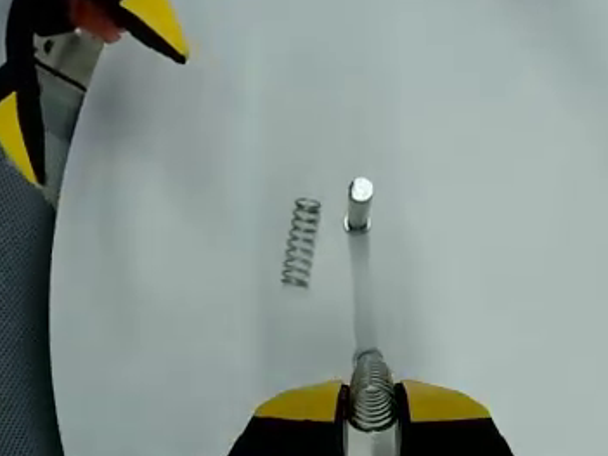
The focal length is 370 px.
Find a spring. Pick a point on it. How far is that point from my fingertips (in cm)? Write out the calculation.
Where the fingertips would meet: pixel (370, 394), depth ~ 12.5 cm
Spring: pixel (307, 208), depth ~ 22.4 cm
Forward = object depth - fingertip depth = 22.4 - 12.5 = 9.9 cm
Right of the fingertips ~ -3.6 cm
Down from the fingertips ~ -7.3 cm
Total distance = sqrt(forward**2 + right**2 + down**2) = sqrt(9.9**2 + (-3.6)**2 + (-7.3)**2) = 12.8 cm
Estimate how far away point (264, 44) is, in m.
0.264
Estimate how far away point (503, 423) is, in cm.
19.0
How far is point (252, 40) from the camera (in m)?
0.265
